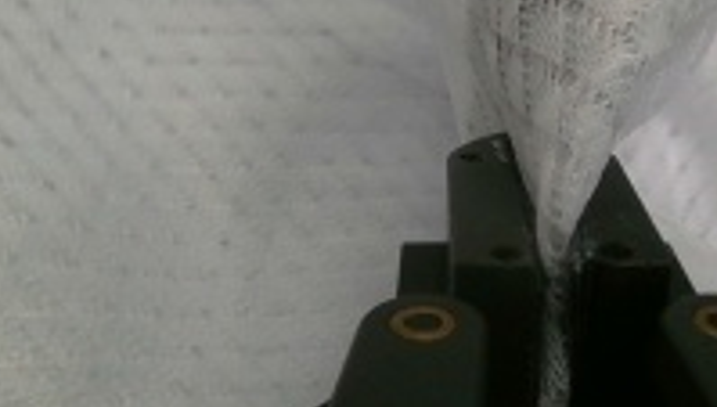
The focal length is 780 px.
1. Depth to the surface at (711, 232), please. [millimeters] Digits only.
156
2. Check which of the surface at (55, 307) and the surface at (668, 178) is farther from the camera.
surface at (668, 178)
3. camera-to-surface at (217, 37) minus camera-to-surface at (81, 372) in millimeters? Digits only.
24
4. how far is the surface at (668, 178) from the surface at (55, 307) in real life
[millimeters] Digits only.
118
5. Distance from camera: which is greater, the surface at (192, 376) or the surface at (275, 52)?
surface at (275, 52)
